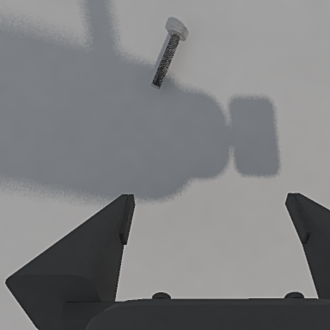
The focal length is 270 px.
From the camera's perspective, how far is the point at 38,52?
6.82 inches

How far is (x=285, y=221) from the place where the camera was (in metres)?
0.158

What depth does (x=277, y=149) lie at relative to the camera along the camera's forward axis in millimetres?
157

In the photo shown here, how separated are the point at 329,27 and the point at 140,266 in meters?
0.180

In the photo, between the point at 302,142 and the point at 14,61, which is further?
the point at 14,61

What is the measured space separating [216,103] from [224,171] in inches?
1.60

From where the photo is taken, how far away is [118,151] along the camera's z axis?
169mm

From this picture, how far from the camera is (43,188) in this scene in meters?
0.176

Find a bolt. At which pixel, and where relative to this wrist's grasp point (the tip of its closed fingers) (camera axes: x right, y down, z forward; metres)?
(176, 36), offset (-0.014, -0.088, 0.033)

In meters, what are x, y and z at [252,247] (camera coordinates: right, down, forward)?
(0.053, 0.050, 0.161)

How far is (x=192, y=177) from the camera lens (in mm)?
164

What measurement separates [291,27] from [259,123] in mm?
57

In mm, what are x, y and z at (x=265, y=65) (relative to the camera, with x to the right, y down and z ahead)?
(59, -58, 156)

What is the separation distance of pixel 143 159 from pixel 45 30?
0.324 feet

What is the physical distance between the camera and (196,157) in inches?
6.43

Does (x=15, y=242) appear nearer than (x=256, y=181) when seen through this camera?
No

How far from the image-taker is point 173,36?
0.154 meters
